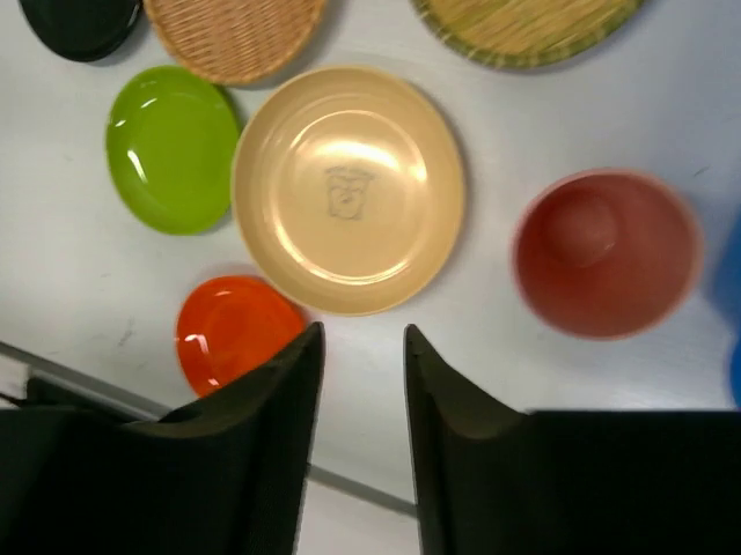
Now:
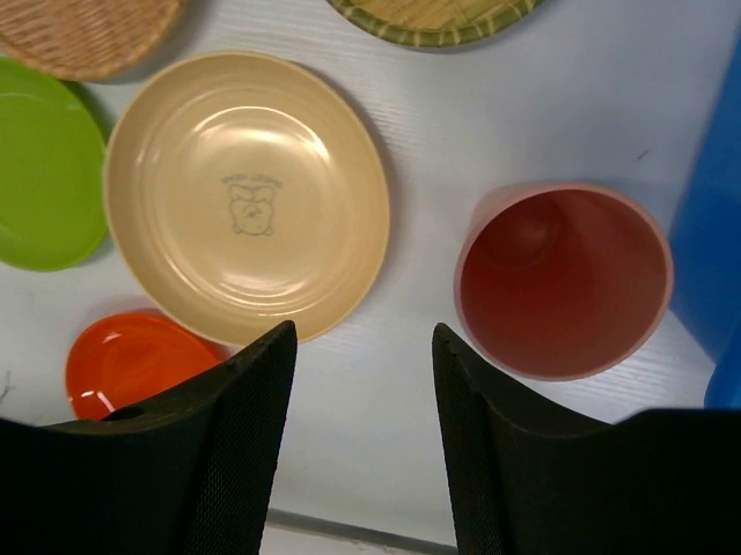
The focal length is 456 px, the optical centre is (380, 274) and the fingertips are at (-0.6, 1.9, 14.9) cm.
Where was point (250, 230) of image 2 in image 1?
[343, 214]
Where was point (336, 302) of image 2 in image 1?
[409, 280]
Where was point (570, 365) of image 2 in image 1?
[608, 330]
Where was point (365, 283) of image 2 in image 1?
[434, 267]
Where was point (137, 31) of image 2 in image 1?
[276, 49]
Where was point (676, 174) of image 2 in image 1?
[733, 190]
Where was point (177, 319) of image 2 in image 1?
[274, 284]
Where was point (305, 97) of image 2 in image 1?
[402, 106]
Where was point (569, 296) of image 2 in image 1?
[615, 284]
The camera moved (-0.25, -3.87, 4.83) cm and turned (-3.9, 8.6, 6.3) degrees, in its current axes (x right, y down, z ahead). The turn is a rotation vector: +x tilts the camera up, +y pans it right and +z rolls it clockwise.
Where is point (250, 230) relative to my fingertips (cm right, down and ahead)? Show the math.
In image 1: (343, 214)
Lens distortion: small
Without the rotation = (343, 214) rotated by (3.9, -8.6, -6.3) degrees = (264, 189)
Disparity in y = 189 − 230 = -41 px
Pixels from centre = 189 − 274 = -85 px
Depth = (focal length × move down − pixels from centre × move ahead) ÷ disparity = (456 × (-3.87) − (-85) × 4.83) ÷ (-41) = (-1764.72 − (-410.55)) ÷ (-41) = -1354.17 ÷ (-41) = 33.0 cm
Right of the camera = (x − centre x) × depth ÷ focal length = (250 − 380) × 33.0 ÷ 456 = -9.4 cm
Down from the camera = (y − centre y) × depth ÷ focal length = (230 − 274) × 33.0 ÷ 456 = -3.2 cm
Offset = (right, down, depth) − fingertips = (-9.4, -3.2, 33.0) − (-0.6, 1.9, 14.9) = (-8.8, -5.1, 18.1) cm
Would the fingertips close on that exact spot? no
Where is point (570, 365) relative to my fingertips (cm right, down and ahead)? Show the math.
In image 1: (608, 330)
Lens distortion: small
Without the rotation = (608, 330) rotated by (3.9, -8.6, -6.3) degrees = (530, 276)
Disparity in y = 276 − 365 = -89 px
Pixels from centre = 276 − 274 = 2 px
Depth = (focal length × move down − pixels from centre × move ahead) ÷ disparity = (456 × (-3.87) − 2 × 4.83) ÷ (-89) = (-1764.72 − 9.66) ÷ (-89) = -1774.38 ÷ (-89) = 19.9 cm
Right of the camera = (x − centre x) × depth ÷ focal length = (570 − 380) × 19.9 ÷ 456 = 8.3 cm
Down from the camera = (y − centre y) × depth ÷ focal length = (365 − 274) × 19.9 ÷ 456 = 4.0 cm
Offset = (right, down, depth) − fingertips = (8.3, 4.0, 19.9) − (-0.6, 1.9, 14.9) = (8.9, 2.1, 5.0) cm
Would the fingertips close on that exact spot? no
